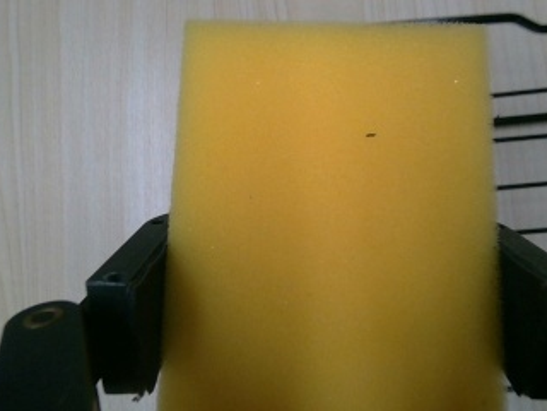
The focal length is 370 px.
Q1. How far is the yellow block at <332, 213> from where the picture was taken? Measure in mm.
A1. 66 mm

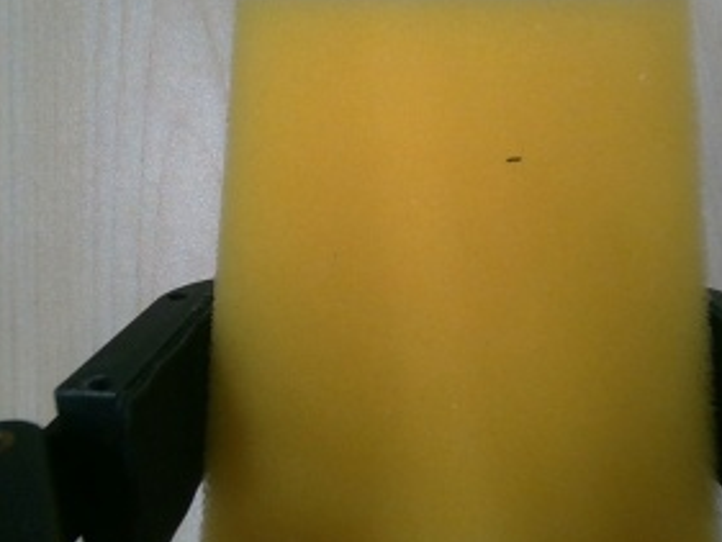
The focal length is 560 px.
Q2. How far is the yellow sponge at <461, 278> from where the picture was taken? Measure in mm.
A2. 67 mm

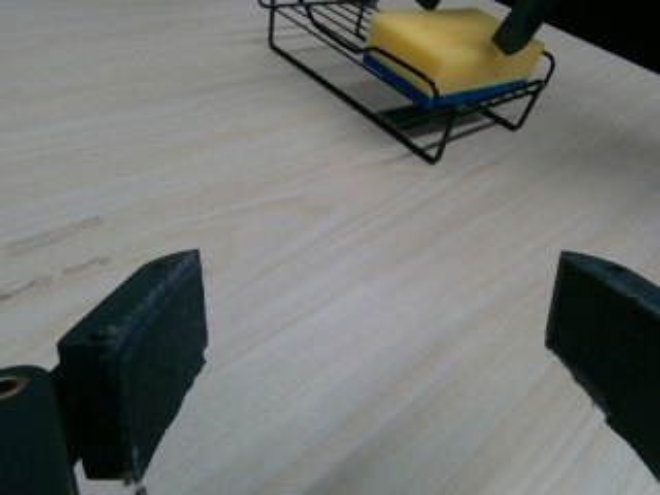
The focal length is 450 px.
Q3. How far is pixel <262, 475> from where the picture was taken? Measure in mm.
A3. 152 mm

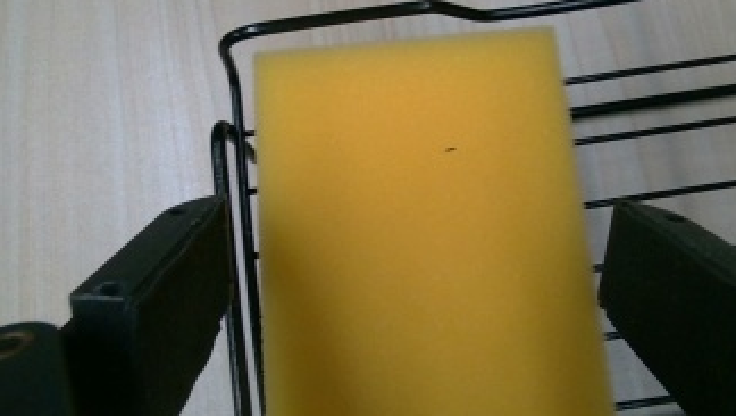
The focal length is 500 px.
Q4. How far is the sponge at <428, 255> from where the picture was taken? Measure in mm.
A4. 104 mm

